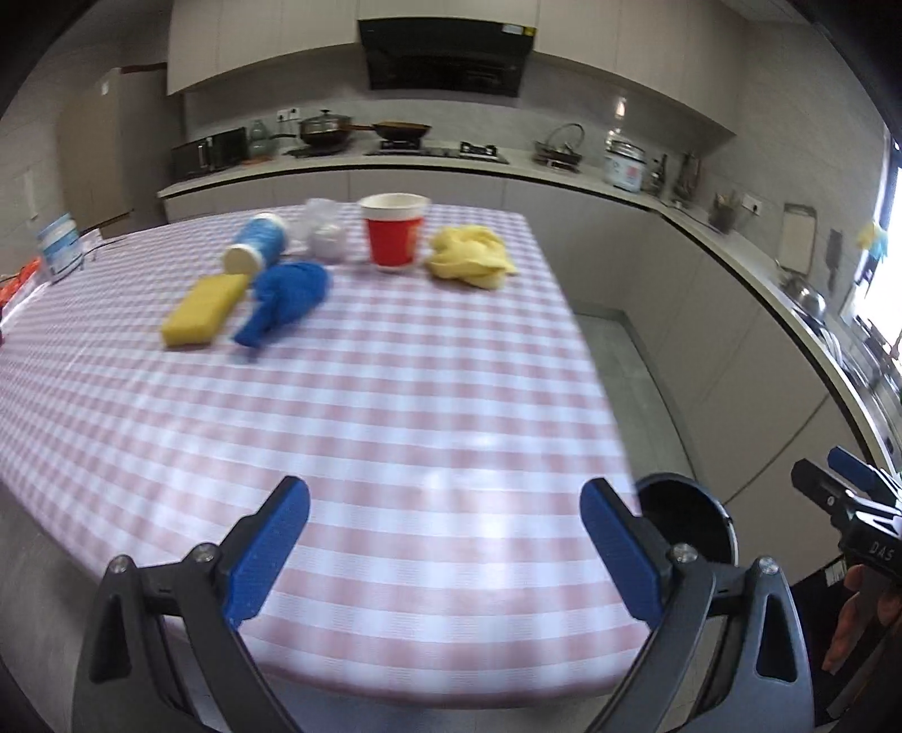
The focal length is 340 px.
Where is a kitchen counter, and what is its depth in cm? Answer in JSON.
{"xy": [526, 167], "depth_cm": 145.5}
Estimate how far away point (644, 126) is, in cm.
148.1
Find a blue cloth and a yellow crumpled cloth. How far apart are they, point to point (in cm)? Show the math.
Blue cloth: pixel (287, 300), depth ≈ 26.7 cm
Yellow crumpled cloth: pixel (468, 256), depth ≈ 34.4 cm
Gap across the image ≈ 17.2 cm
Depth gap = 34.4 - 26.7 = 7.7 cm
Total distance = sqrt(gap across the image^2 + depth gap^2) = sqrt(17.2^2 + 7.7^2) = 18.8 cm
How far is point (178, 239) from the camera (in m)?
0.493
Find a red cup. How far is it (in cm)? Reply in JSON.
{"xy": [394, 236], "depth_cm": 34.5}
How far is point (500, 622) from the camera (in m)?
0.139
